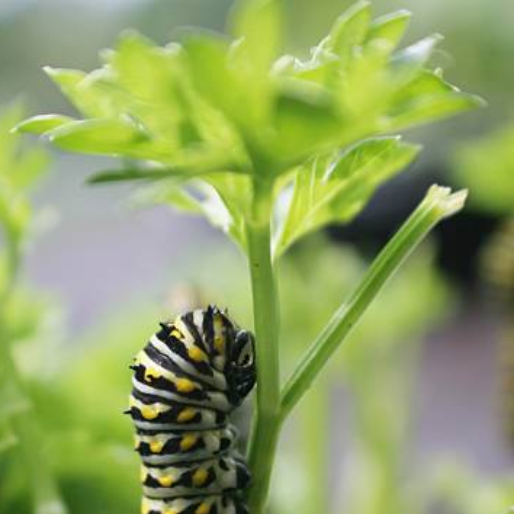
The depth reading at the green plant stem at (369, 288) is 159 millimeters.
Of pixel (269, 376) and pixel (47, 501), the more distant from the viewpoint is pixel (47, 501).
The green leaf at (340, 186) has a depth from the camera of 163 millimeters.
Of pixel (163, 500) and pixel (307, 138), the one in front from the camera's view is pixel (307, 138).
